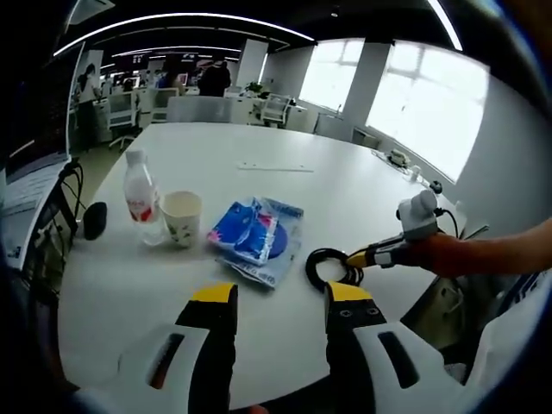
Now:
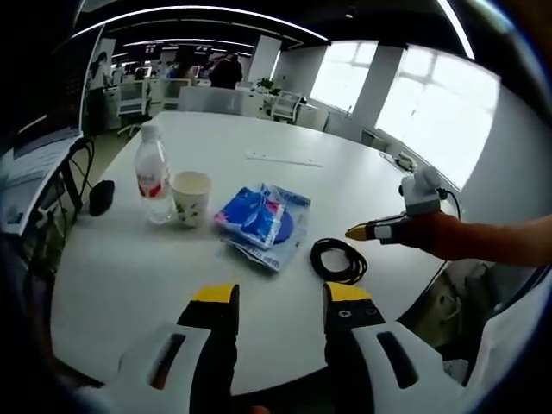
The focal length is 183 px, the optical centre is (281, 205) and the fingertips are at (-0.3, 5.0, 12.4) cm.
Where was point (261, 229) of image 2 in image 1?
[255, 245]
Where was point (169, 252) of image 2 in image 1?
[164, 273]
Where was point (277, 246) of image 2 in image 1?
[271, 261]
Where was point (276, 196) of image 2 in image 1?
[268, 209]
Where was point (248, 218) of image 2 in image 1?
[241, 236]
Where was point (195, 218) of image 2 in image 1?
[188, 239]
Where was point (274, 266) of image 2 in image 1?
[269, 282]
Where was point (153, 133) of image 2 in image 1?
[139, 157]
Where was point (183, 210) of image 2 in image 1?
[175, 231]
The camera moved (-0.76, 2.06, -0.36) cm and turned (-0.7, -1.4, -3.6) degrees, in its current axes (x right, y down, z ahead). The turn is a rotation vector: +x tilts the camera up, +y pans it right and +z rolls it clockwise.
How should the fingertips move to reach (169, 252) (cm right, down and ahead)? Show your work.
In image 1: (164, 273)
Lens distortion: too large to triangulate
Depth ≈ 24.0 cm
Right of the camera ≈ -17.6 cm
Down from the camera ≈ 7.3 cm
Offset = (right, down, depth) − fingertips = (-17.6, 7.3, 24.0) − (-0.3, 5.0, 12.4) = (-17.3, 2.3, 11.6) cm
Between the fingers? no
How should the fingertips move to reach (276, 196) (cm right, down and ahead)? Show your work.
In image 1: (268, 209)
Lens distortion: small
With the camera's turn undone = (268, 209) rotated by (0.7, 1.4, 3.6) degrees = (272, 206)
Shift in y = 206 − 196 = 10 px
Pixels from centre = 206 − 205 = 1 px
Depth = (focal length × move down − pixels from centre × move ahead) / shift = (183 × 2.06 − 1 × (-0.36)) / 10 = (376.98 − (-0.36)) / 10 = 377.34 / 10 = 37.7 cm
Right of the camera = (x − centre x) × depth / focal length = (276 − 281) × 37.7 / 183 = -1.0 cm
Down from the camera = (y − centre y) × depth / focal length = (196 − 205) × 37.7 / 183 = -1.9 cm
Offset = (right, down, depth) − fingertips = (-1.0, -1.9, 37.7) − (-0.3, 5.0, 12.4) = (-0.7, -6.9, 25.3) cm
Between the fingers? no
